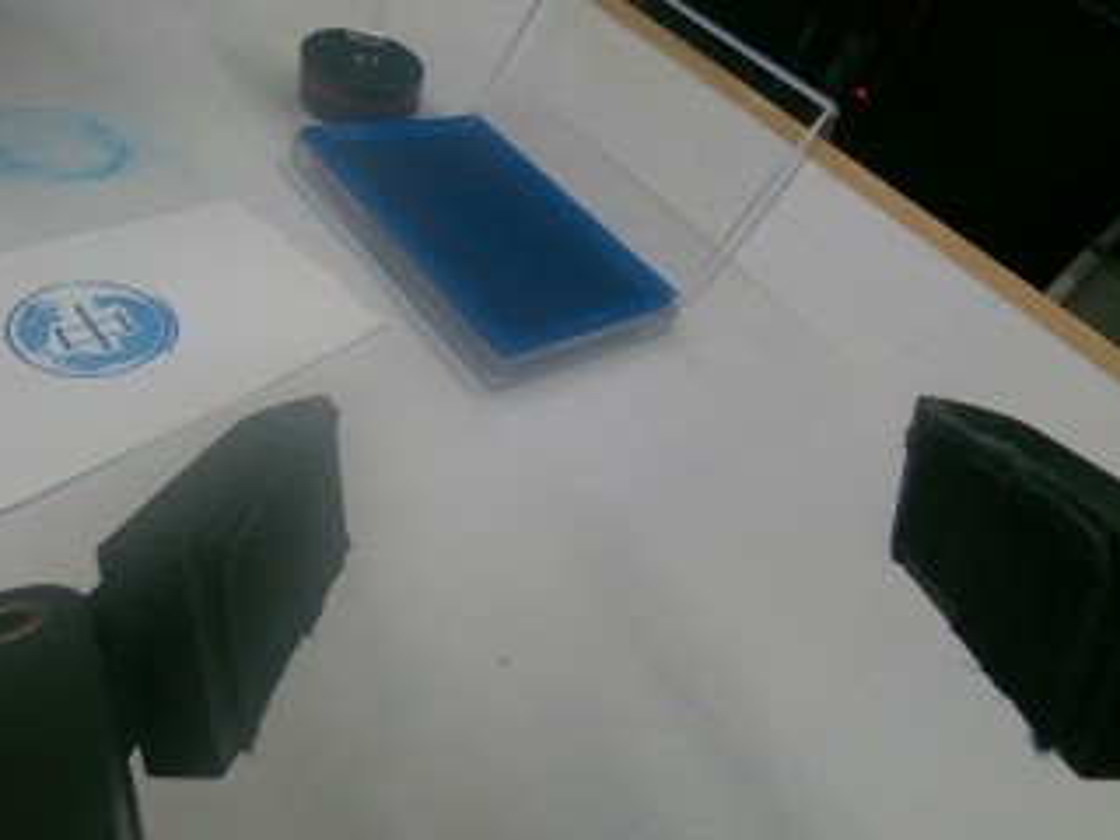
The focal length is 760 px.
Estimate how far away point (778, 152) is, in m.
0.27
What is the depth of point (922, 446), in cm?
9.0
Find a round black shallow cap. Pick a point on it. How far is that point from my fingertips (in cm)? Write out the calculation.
Where the fingertips would meet: at (618, 463), depth ≈ 11.2 cm
Round black shallow cap: at (362, 68), depth ≈ 31.8 cm
Ahead = object depth − fingertip depth = 31.8 − 11.2 = 20.6 cm
Right of the fingertips ≈ -9.1 cm
Down from the fingertips ≈ -15.4 cm
Total distance = √(ahead² + right² + down²) = √(20.6² + (-9.1)² + (-15.4)²) = 27.3 cm
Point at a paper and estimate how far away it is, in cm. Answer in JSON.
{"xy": [12, 365], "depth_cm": 19.4}
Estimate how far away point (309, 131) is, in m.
0.28
